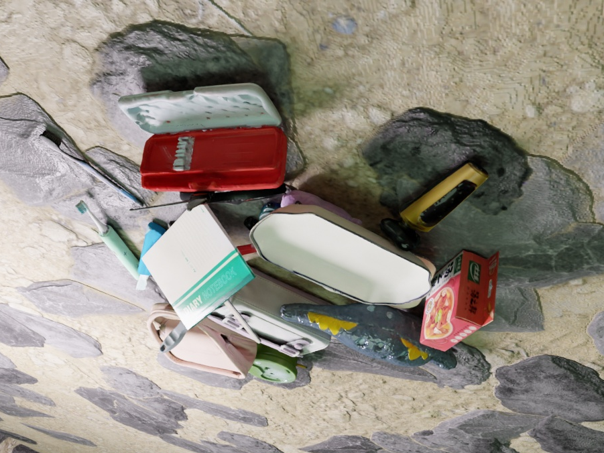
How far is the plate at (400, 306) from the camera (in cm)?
93.6
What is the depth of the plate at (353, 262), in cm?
85.5
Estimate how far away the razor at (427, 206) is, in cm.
76.7
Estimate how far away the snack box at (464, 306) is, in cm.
87.5
